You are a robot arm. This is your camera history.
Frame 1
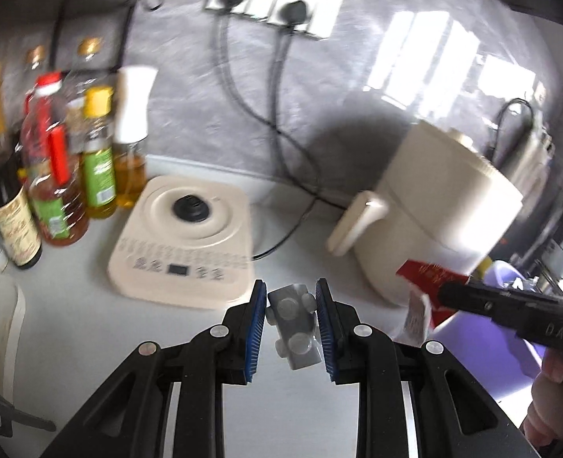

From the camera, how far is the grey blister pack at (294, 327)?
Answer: Roughly 11.0 cm from the viewpoint.
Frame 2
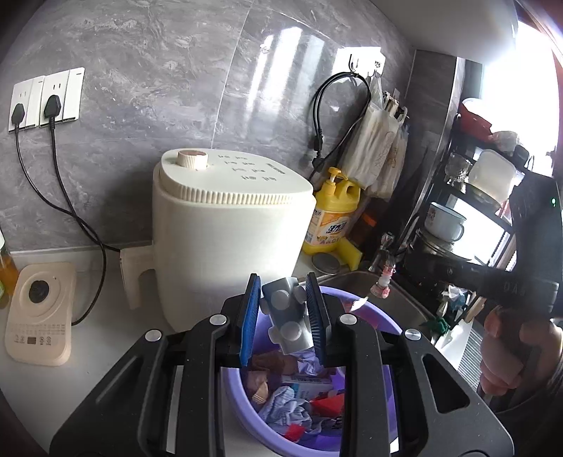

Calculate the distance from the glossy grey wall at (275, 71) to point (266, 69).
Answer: About 1.9 cm.
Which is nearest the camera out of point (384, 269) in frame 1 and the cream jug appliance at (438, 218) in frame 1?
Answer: That would be the cream jug appliance at (438, 218) in frame 1.
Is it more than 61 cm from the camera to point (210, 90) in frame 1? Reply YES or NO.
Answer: NO
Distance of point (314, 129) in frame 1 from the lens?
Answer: Depth: 36.6 cm.
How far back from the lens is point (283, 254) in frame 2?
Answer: It's roughly 26.3 cm from the lens.
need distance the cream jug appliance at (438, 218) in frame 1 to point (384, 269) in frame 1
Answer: roughly 11.4 cm
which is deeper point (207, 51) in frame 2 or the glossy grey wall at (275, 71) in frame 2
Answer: It would be the glossy grey wall at (275, 71) in frame 2.
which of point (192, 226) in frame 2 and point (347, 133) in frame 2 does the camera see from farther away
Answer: Point (347, 133) in frame 2 is further away.
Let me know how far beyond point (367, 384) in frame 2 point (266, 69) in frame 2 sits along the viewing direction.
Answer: Something like 28.6 cm.
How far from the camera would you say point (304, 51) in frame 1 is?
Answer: Roughly 27.9 cm from the viewpoint.
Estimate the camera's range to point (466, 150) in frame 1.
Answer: I'd estimate 20.9 cm.
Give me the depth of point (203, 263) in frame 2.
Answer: About 20.9 cm from the camera.
